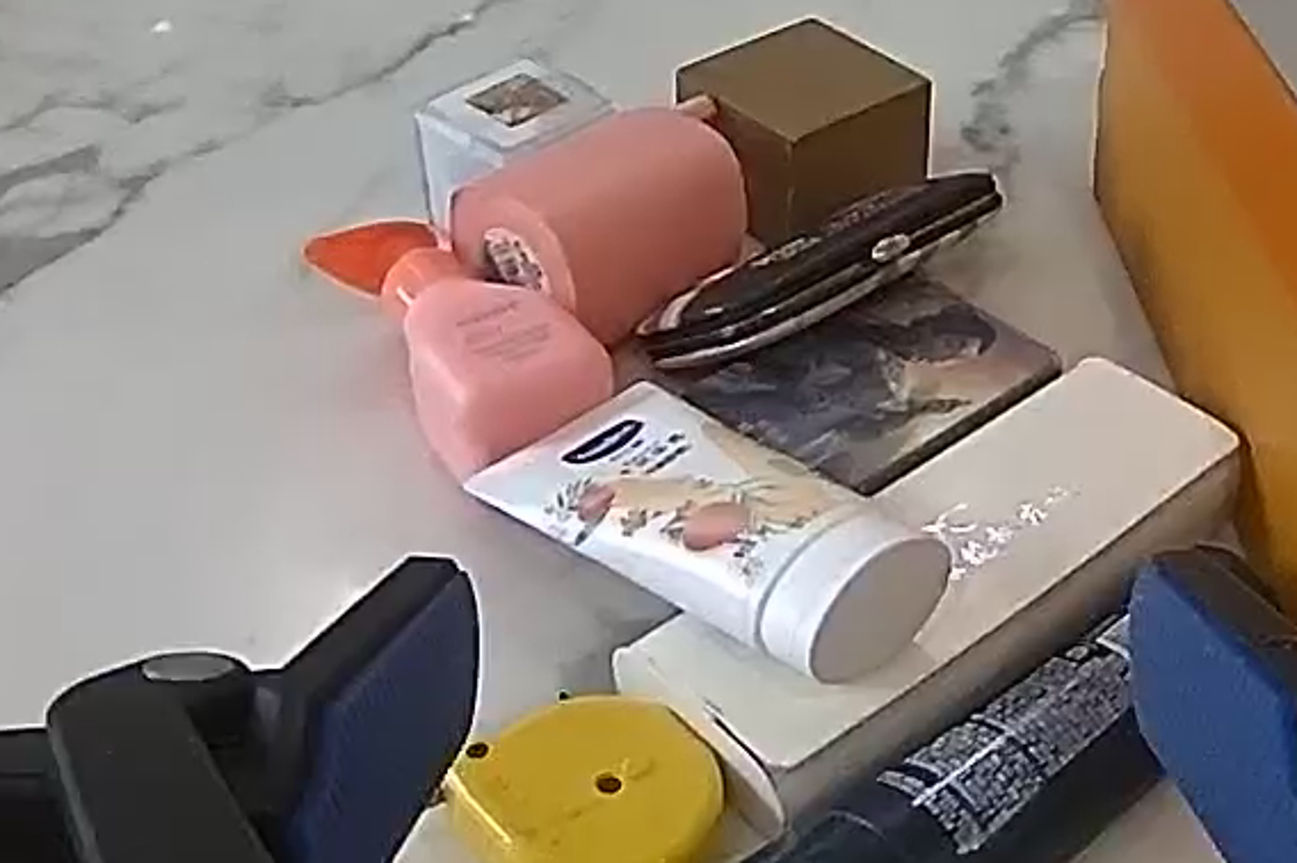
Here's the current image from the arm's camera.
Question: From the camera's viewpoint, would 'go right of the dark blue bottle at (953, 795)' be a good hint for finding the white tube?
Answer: no

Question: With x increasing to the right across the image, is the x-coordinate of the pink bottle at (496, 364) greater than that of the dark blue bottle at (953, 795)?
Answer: no

